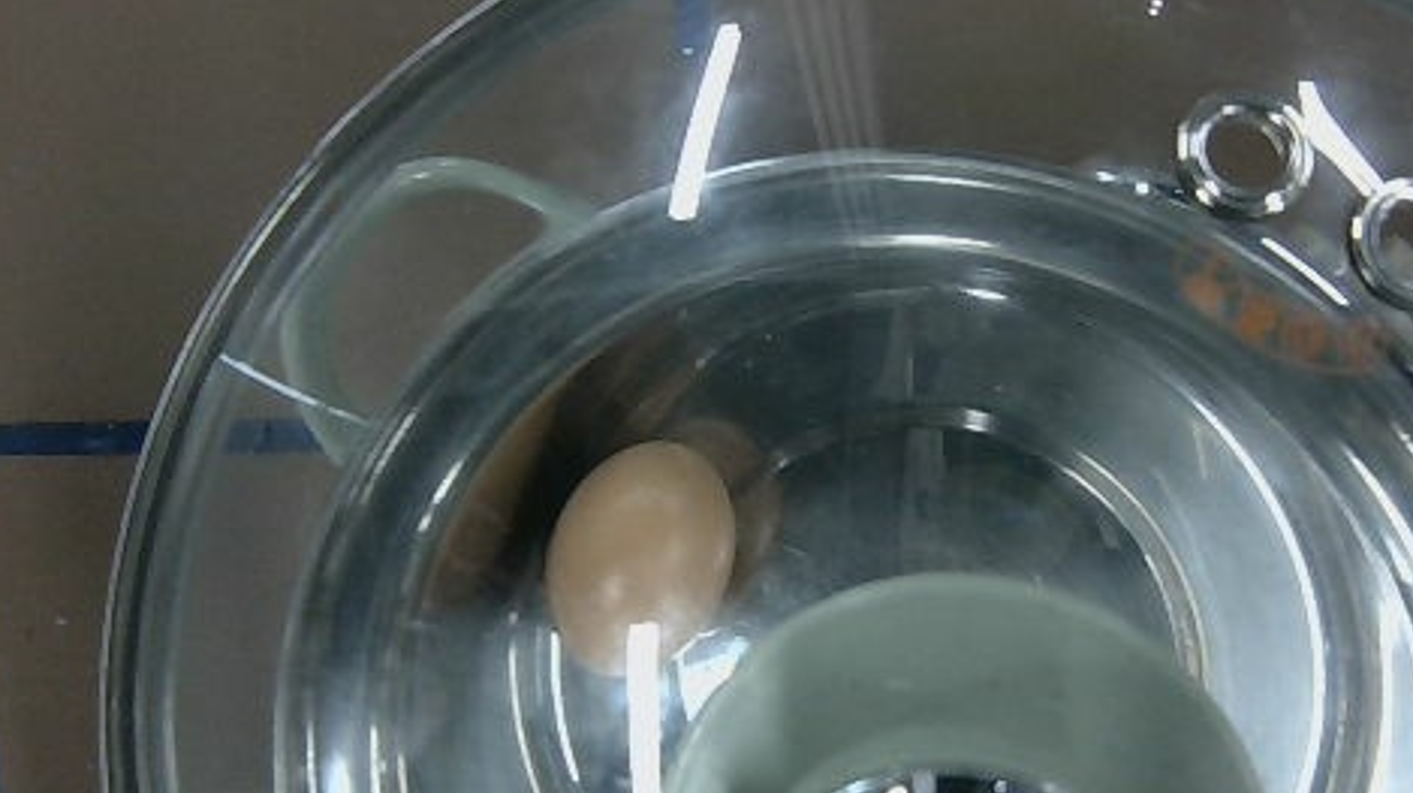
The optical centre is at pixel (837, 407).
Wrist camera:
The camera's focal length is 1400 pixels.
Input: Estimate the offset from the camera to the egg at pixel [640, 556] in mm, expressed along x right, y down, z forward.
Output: (-39, 30, 279)
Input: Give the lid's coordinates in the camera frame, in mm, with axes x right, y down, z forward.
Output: (73, 18, 276)
